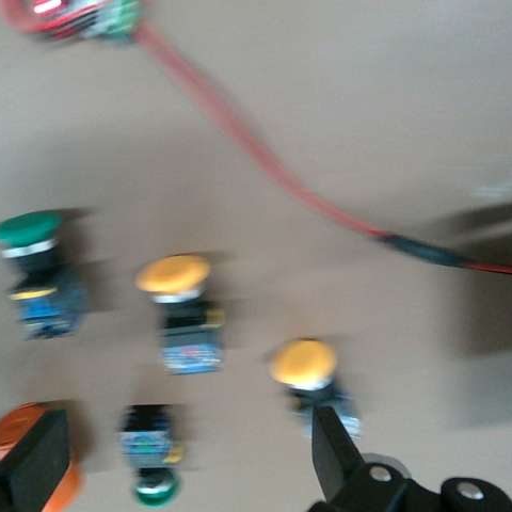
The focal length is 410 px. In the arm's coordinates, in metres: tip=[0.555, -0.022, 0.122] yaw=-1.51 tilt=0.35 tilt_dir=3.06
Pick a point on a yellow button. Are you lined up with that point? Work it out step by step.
Yellow button: pixel (174, 274)
Going straight down, the gripper lands at: (212, 271)
Offset right in the picture ≈ -0.022 m
Offset up in the picture ≈ 0.010 m
Picture right, in the arm's axes = (cos(yaw), sin(yaw)) = (cos(-1.51), sin(-1.51)) = (0.061, -0.998)
Picture up, in the arm's axes = (-sin(yaw), cos(yaw)) = (0.998, 0.061)
Move = offset right · picture right + offset up · picture up = -0.022 · (0.061, -0.998) + 0.010 · (0.998, 0.061) = (0.009, 0.023) m
Target = tip + move = (0.555, -0.022) + (0.009, 0.023) = (0.564, 0.001) m
Distance to move = √(0.009² + 0.023²) = 0.025 m
Lined up (within 0.02 m)? 0.025 ≥ 0.02, so no
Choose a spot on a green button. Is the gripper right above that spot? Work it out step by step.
Green button: pixel (31, 228)
Going straight down, the gripper lands at: (212, 271)
Offset right in the picture ≈ -0.108 m
Offset up in the picture ≈ 0.042 m
Picture right, in the arm's axes = (cos(yaw), sin(yaw)) = (cos(-1.51), sin(-1.51)) = (0.061, -0.998)
Picture up, in the arm's axes = (-sin(yaw), cos(yaw)) = (0.998, 0.061)
Move = offset right · picture right + offset up · picture up = -0.108 · (0.061, -0.998) + 0.042 · (0.998, 0.061) = (0.035, 0.110) m
Target = tip + move = (0.555, -0.022) + (0.035, 0.110) = (0.590, 0.088) m
Distance to move = √(0.035² + 0.110²) = 0.115 m
Lined up (within 0.02 m)? 0.115 ≥ 0.02, so no
